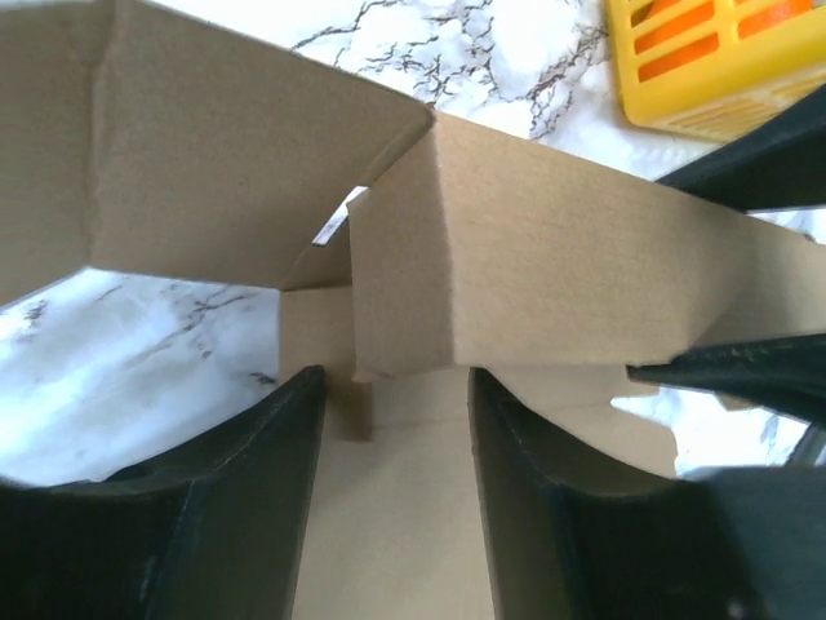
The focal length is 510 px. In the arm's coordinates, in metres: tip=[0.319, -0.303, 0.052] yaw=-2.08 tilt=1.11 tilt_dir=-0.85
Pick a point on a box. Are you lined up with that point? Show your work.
Box: at (176, 147)
Going straight down, the gripper lands at: (394, 379)
Gap right in the image ≈ -0.066 m
Gap up in the image ≈ 0.044 m
Image right, in the arm's axes = (cos(yaw), sin(yaw)) = (cos(-2.08), sin(-2.08)) = (-0.487, -0.873)
Image up, in the arm's axes = (-sin(yaw), cos(yaw)) = (0.873, -0.487)
Move = gap right · image right + gap up · image up = -0.066 · (-0.487, -0.873) + 0.044 · (0.873, -0.487) = (0.071, 0.036) m
Goal = tip + move = (0.319, -0.303) + (0.071, 0.036) = (0.390, -0.267) m
Distance to move = √(0.071² + 0.036²) = 0.080 m
Lined up (within 0.02 m)? 0.080 ≥ 0.02, so no
